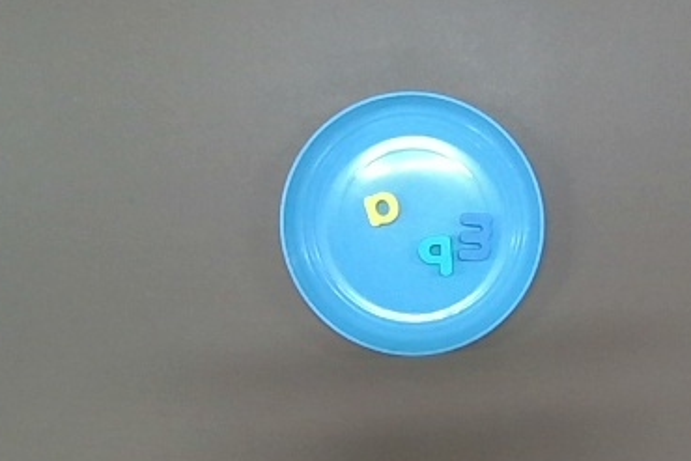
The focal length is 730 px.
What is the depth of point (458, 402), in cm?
58.8
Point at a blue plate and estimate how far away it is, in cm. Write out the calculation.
Pixel: (335, 260)
Edge pixels: (281, 223), (544, 223)
Size in pixels = 544 - 281 = 263 px
Actual size ≈ 19.8 cm
Distance = focal length * actual size / size in pixels = 730 * 19.8 / 263 = 55.0 cm
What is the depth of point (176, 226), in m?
0.561
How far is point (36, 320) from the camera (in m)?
0.569
